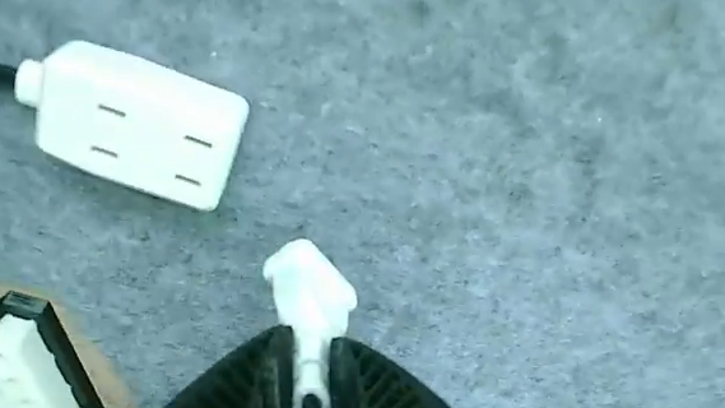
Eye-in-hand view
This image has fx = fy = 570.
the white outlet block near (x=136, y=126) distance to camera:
6in.
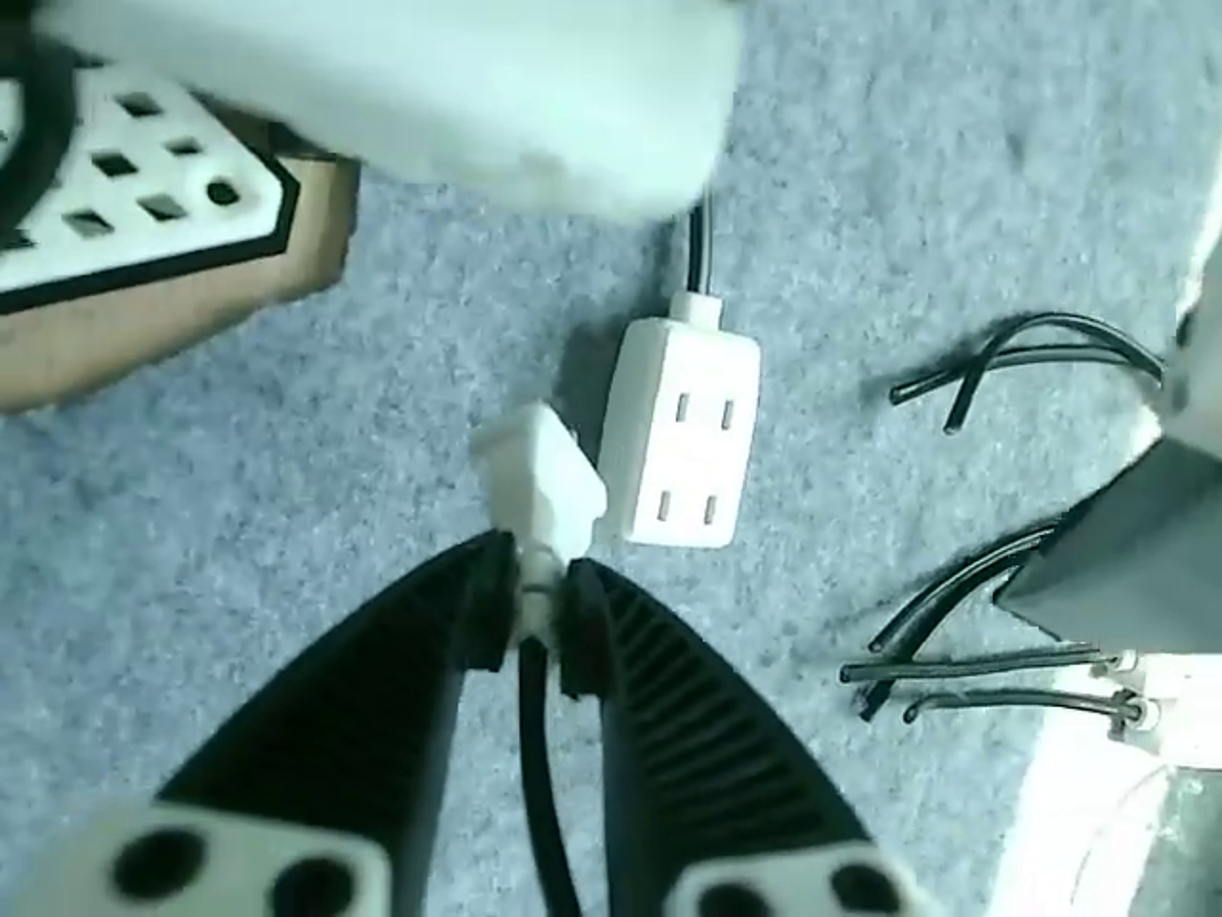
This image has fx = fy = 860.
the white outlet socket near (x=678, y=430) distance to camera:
7in.
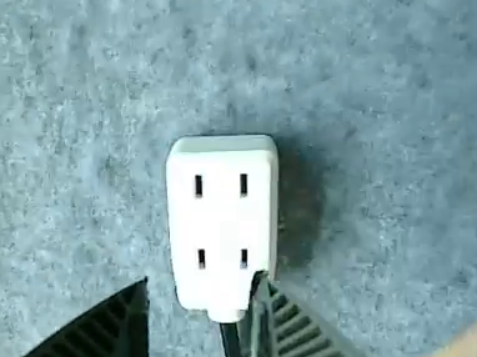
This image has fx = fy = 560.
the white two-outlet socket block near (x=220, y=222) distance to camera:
6in.
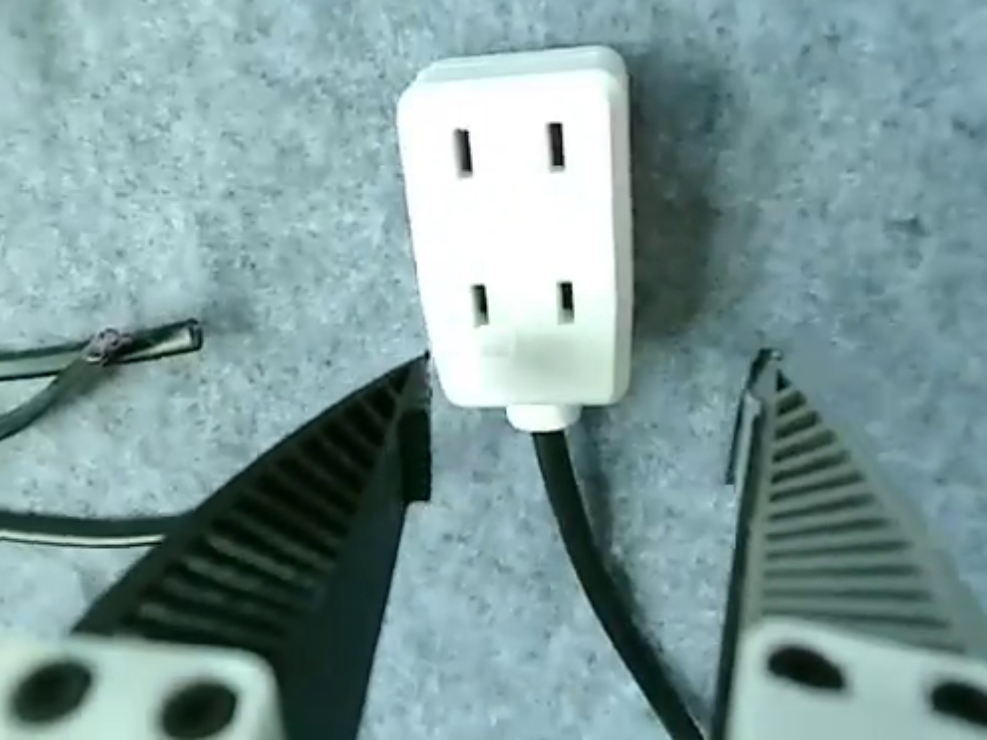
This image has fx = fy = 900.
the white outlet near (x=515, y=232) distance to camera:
5in.
